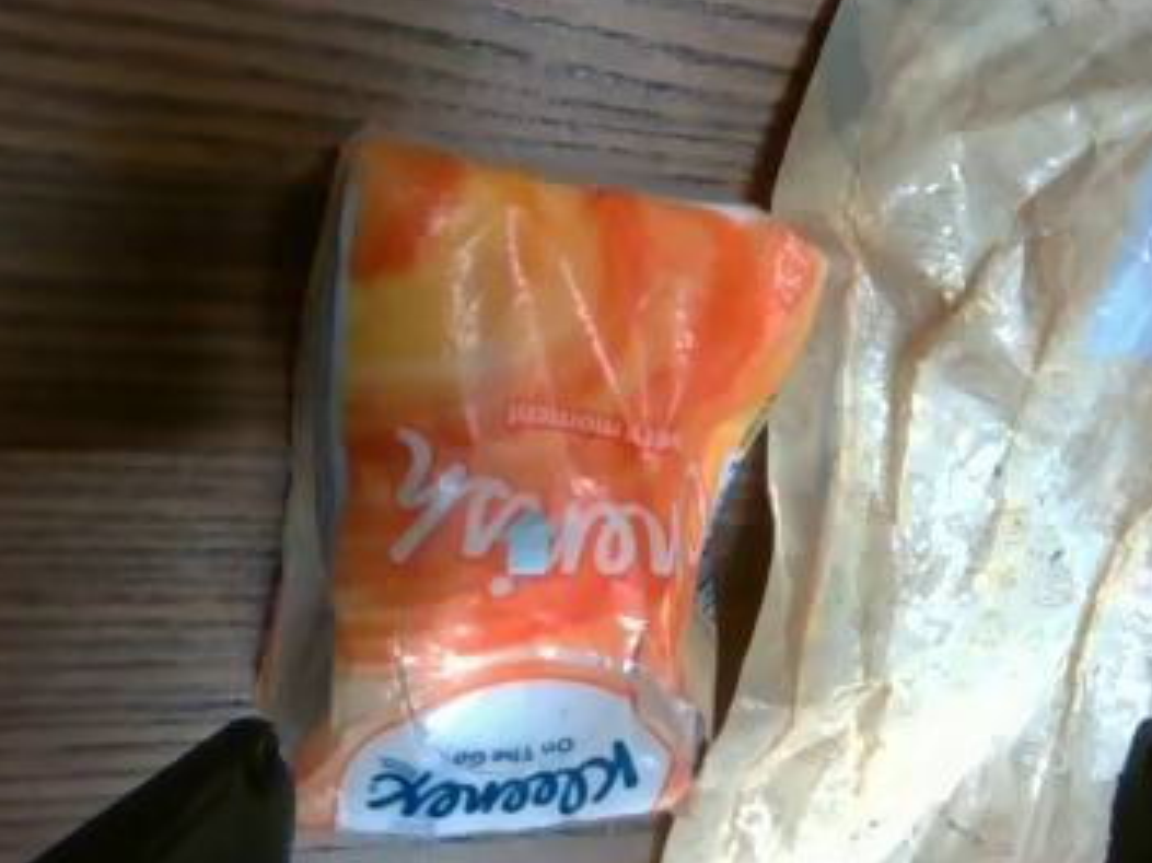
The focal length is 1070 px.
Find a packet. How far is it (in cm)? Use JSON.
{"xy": [559, 326], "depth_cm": 10.6}
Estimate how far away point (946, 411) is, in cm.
13.1
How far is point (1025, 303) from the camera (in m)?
0.124
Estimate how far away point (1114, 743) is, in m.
0.155
